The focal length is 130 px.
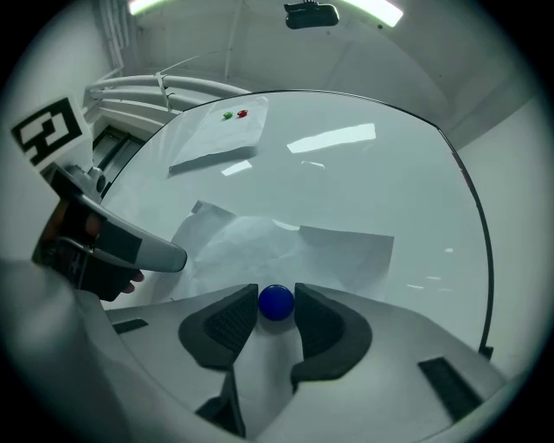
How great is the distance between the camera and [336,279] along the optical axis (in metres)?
0.10

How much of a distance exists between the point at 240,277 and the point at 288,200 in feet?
0.30

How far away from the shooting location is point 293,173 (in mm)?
160

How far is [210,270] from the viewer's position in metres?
0.12

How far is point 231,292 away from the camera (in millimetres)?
87

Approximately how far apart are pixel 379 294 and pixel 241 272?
12.3 centimetres

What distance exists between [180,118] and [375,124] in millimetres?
754

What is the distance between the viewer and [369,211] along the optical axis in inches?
4.83

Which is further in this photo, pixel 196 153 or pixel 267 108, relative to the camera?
pixel 267 108

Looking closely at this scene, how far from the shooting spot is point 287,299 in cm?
9.9

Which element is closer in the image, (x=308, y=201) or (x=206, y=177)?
(x=308, y=201)

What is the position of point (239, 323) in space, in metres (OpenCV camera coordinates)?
(-0.026, 0.073, 0.075)

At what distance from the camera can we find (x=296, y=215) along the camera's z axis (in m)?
0.13

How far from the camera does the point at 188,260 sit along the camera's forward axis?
0.12 meters

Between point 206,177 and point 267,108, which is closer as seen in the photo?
point 206,177

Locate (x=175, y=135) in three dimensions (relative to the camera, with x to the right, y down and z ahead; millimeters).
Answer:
(-342, -282, 329)

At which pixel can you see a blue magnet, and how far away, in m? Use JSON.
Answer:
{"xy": [277, 302], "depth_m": 0.098}

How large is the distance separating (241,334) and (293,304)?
0.158 ft
